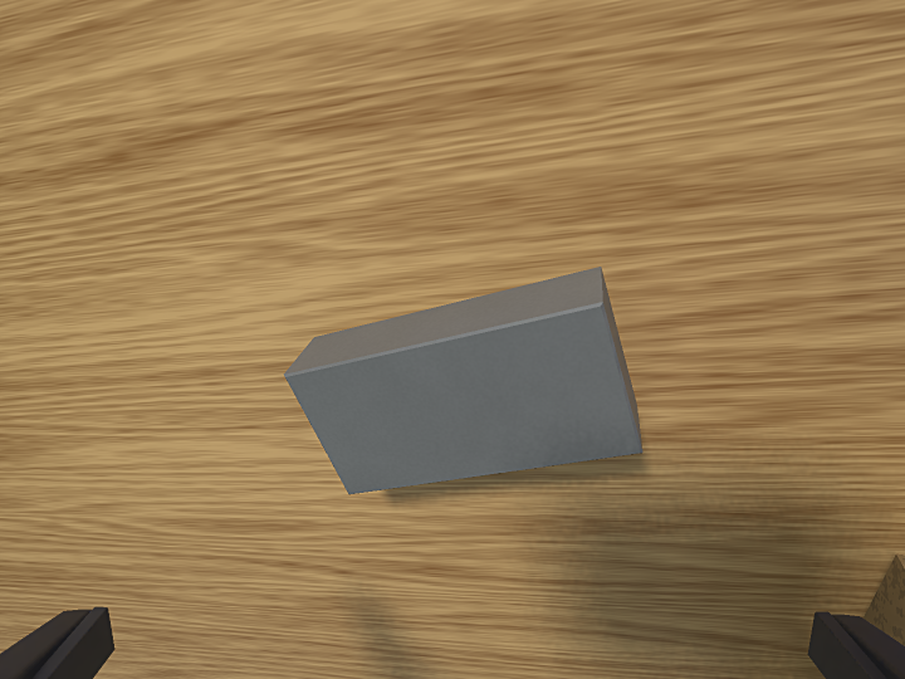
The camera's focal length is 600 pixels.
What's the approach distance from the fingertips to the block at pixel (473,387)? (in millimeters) 34 millimeters.
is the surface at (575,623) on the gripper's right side Yes.
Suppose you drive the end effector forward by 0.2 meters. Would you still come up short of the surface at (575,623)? No.
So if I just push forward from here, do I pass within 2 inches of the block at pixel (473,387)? Yes.
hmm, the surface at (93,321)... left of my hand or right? Left.
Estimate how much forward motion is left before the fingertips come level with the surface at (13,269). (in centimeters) 7 centimeters.
